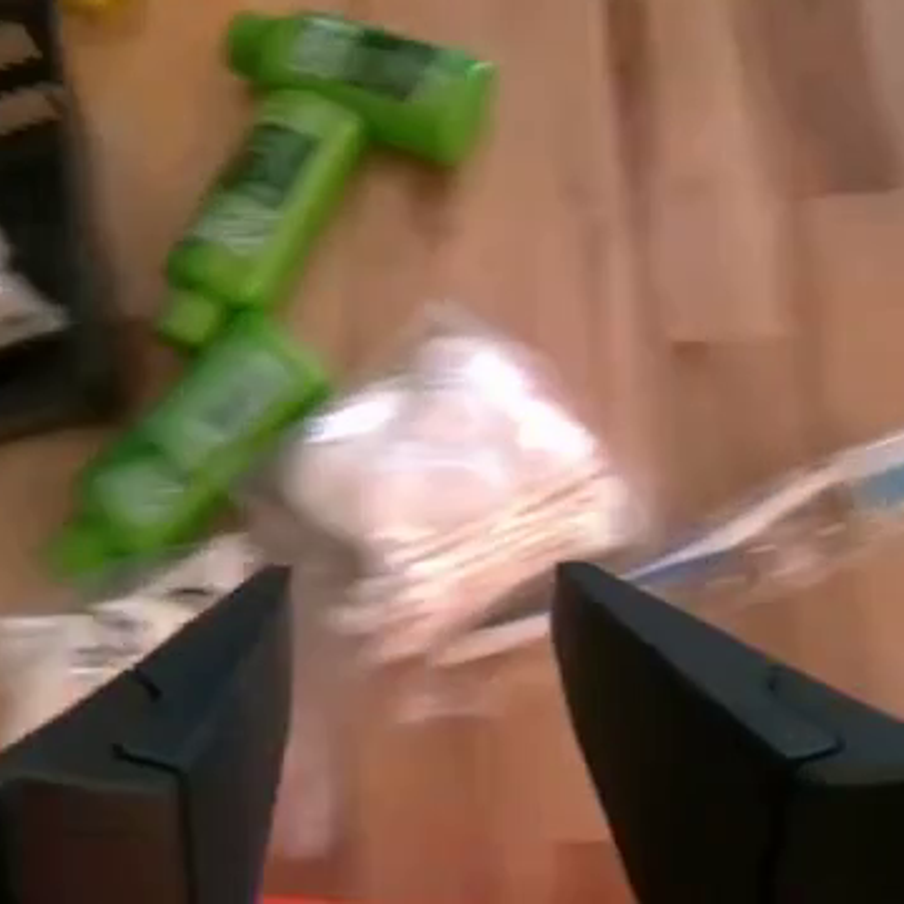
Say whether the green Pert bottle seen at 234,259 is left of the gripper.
yes
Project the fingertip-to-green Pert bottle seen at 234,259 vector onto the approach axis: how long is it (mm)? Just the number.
164
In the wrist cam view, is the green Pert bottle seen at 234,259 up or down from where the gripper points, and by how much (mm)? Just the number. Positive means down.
-22
